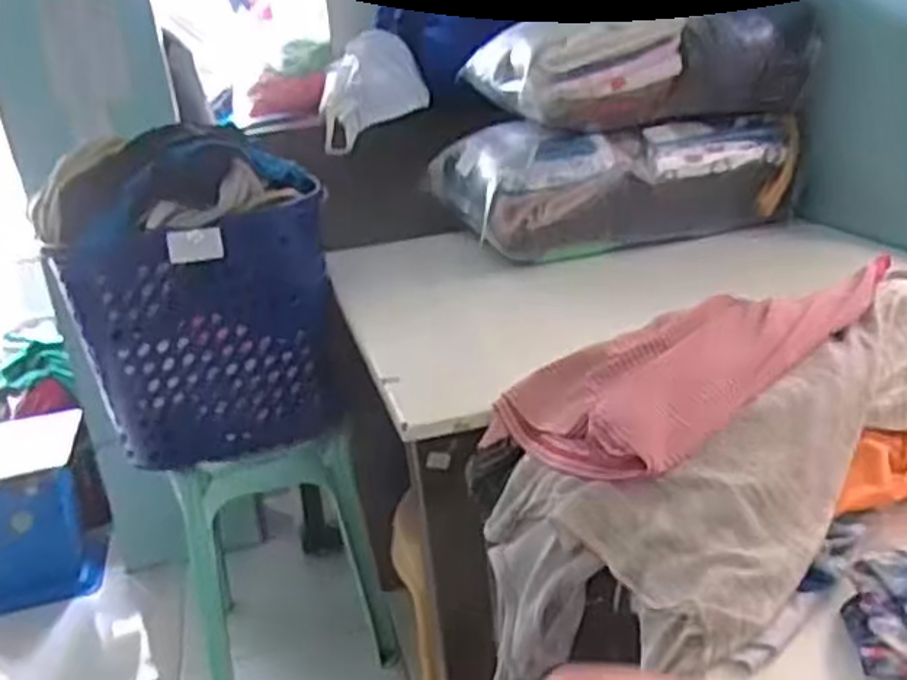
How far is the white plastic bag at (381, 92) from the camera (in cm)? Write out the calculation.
Opposite edges: (319, 113), (414, 58)
Actual size ~ 20.6 cm
Size in the image = sqrt((414 - 319)**2 + (113 - 58)**2) = 110 px
Focal length ~ 900 px
Depth = focal length * actual size / size in the image = 900 * 20.6 / 110 = 168.5 cm
